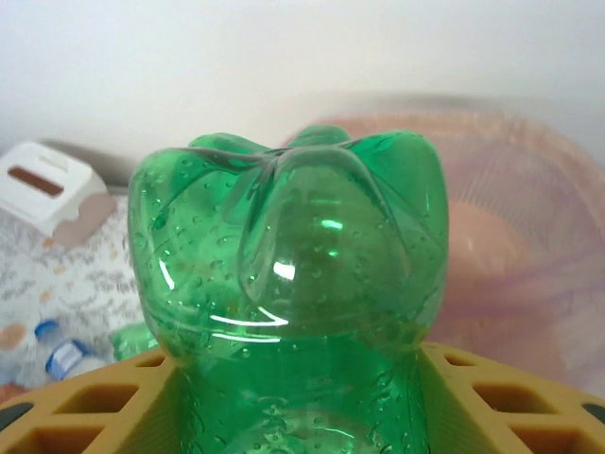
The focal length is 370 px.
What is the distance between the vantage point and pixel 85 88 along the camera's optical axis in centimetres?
55.1

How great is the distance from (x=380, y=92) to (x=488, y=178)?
0.681 ft

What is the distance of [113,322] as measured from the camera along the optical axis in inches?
21.55

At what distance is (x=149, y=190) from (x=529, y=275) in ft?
1.150

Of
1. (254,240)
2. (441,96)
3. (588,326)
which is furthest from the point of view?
(441,96)

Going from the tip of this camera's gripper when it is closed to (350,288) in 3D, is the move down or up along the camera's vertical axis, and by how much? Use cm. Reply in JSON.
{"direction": "up", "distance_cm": 2.3}

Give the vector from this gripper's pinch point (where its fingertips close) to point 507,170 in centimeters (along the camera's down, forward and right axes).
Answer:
(-7.9, 20.6, 16.5)

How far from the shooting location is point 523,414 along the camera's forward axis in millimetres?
60

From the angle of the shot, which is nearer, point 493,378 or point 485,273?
point 493,378

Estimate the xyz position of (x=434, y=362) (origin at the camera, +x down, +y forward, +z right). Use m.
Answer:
(0.029, 0.079, 0.028)

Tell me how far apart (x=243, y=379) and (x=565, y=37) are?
1.520 feet

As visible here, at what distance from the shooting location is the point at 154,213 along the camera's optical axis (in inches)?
2.62

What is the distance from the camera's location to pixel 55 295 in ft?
1.908

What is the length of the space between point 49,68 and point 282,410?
644mm

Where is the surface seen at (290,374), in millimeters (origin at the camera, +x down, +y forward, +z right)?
(26, 67, -2)

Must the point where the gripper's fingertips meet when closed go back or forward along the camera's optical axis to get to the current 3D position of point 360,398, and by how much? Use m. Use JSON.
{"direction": "back", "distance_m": 0.023}

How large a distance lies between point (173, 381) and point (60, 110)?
681 mm

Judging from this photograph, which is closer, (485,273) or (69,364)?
(485,273)

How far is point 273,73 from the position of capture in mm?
469

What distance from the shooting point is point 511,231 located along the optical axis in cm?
34.5

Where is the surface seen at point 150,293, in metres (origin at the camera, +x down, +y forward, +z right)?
(0.013, 0.069, -0.028)

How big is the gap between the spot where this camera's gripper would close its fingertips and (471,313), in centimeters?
39.9

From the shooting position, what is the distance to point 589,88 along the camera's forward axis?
1.345 ft

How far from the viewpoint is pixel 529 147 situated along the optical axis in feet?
0.928

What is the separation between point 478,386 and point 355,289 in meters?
0.031

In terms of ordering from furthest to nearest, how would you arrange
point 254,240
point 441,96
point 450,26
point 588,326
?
point 441,96
point 450,26
point 588,326
point 254,240

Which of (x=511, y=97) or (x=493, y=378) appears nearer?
(x=493, y=378)
